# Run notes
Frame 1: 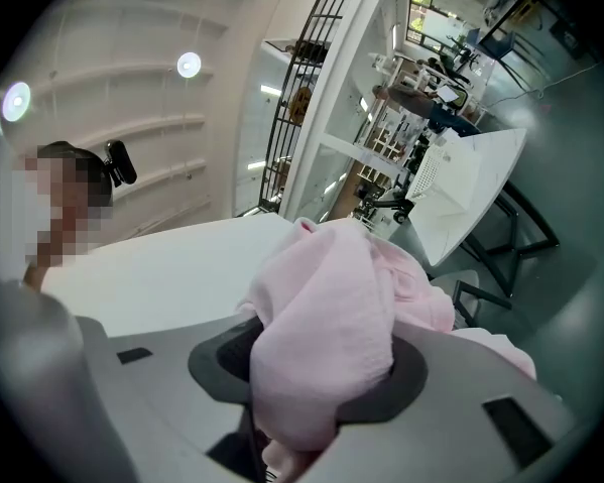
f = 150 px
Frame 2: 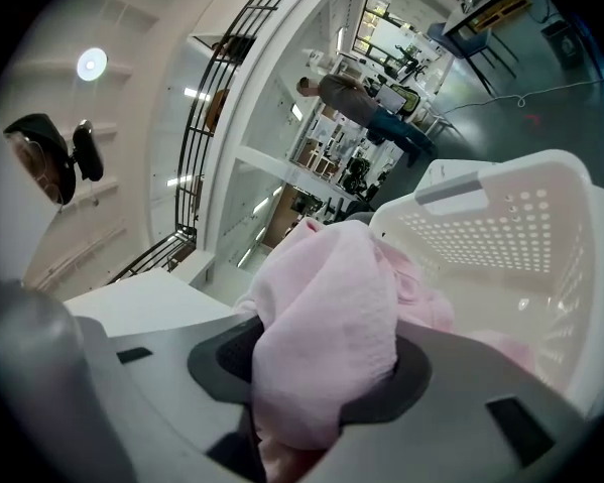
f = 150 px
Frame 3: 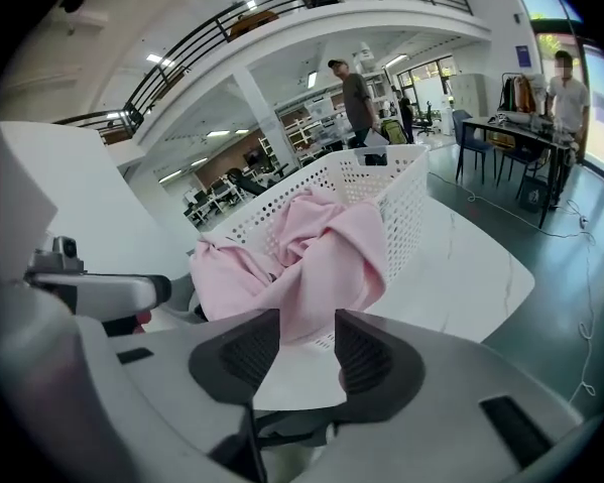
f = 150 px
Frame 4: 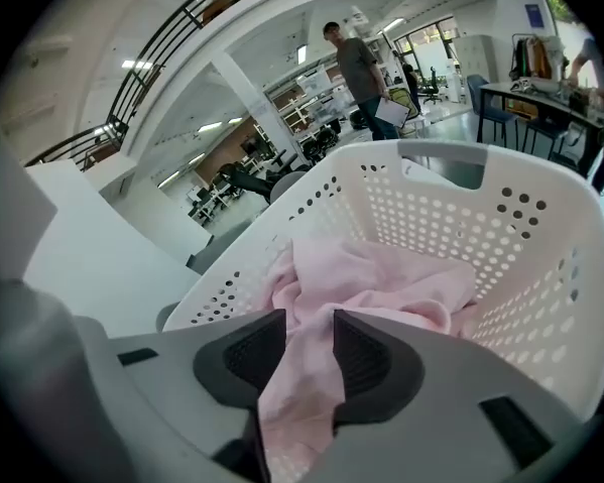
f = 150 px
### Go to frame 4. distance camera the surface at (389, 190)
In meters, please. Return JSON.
{"value_m": 0.17}

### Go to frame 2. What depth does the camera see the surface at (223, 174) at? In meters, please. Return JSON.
{"value_m": 2.48}

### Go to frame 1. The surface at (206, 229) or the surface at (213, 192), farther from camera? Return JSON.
{"value": "surface at (213, 192)"}

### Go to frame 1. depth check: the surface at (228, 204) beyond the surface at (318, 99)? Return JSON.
{"value": true}

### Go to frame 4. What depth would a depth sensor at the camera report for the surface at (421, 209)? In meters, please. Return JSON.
{"value_m": 0.15}

